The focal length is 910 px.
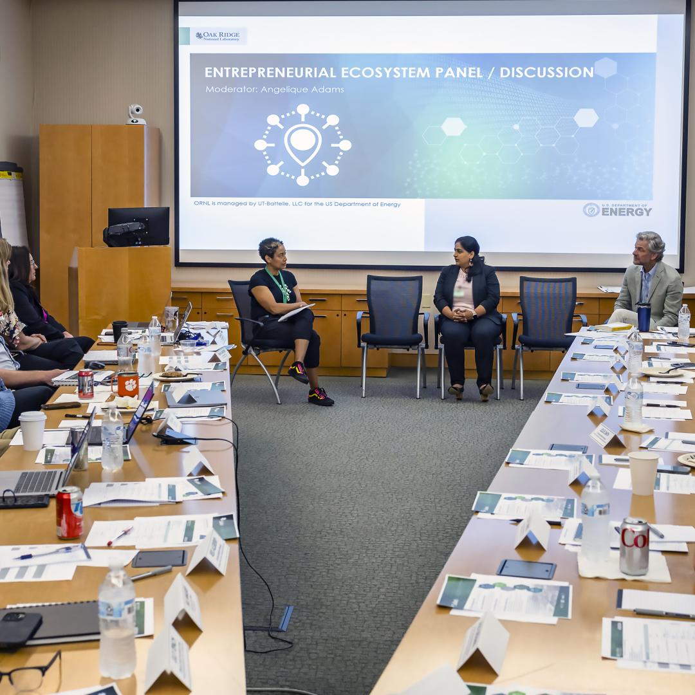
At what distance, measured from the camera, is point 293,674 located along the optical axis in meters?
2.79

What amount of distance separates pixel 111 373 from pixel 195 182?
4.46m

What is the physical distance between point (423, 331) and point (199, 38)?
11.3ft

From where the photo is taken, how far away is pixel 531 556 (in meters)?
2.04

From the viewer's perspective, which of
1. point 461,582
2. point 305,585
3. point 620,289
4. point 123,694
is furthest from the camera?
point 620,289

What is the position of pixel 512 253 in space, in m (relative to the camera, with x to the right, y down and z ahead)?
(1.51, -0.86, 8.36)

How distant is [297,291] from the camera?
734 cm

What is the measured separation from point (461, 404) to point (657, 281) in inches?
67.3

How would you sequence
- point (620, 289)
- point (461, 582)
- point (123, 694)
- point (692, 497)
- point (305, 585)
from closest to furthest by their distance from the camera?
point (123, 694) → point (461, 582) → point (692, 497) → point (305, 585) → point (620, 289)

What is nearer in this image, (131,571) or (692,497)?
(131,571)

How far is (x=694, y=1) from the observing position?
8078 mm

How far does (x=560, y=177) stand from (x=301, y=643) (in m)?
6.17

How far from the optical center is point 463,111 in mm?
8258

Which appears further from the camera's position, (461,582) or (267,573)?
(267,573)

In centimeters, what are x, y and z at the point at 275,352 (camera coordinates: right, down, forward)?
(-67, 4, 842)

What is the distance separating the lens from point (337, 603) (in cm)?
332

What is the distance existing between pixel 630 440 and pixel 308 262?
5663 mm

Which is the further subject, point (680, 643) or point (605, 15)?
point (605, 15)

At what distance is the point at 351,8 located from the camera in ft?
27.2

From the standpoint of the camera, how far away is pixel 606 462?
2834 millimetres

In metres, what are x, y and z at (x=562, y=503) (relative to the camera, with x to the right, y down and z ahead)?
(0.57, 0.41, 2.40)

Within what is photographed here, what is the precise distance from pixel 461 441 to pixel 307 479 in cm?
129

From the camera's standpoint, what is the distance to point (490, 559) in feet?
6.65
